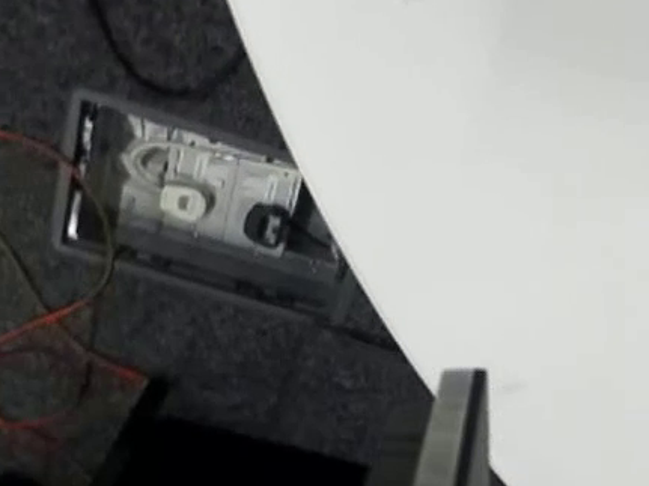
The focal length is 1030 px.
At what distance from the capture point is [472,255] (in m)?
0.367

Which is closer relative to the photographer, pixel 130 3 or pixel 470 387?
pixel 470 387

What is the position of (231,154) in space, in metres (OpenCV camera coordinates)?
(-0.097, -0.098, 1.201)

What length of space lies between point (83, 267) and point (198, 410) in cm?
23.0

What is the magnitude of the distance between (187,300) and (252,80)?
11.67 inches

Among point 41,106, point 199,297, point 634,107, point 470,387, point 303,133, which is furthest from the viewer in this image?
point 199,297

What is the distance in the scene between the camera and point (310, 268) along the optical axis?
1260mm

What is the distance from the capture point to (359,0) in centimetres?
33.3

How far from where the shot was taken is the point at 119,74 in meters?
1.178

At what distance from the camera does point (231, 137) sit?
3.906ft

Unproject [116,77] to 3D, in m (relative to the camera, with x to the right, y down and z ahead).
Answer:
(-0.210, -0.175, 1.179)

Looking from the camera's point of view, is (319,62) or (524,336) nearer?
(319,62)

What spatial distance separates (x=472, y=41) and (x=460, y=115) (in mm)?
26

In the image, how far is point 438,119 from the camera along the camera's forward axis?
0.346 meters

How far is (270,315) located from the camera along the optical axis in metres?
1.290

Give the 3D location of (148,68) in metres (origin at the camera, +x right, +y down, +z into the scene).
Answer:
(-0.177, -0.184, 1.168)

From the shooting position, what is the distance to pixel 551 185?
34.9cm

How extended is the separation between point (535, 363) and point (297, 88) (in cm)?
13.4

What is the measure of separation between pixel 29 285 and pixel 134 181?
0.649 feet

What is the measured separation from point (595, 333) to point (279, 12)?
159 millimetres

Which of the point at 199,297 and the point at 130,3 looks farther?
the point at 199,297

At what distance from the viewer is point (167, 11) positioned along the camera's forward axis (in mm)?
1132

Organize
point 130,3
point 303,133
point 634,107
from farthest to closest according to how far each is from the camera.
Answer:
point 130,3 → point 303,133 → point 634,107
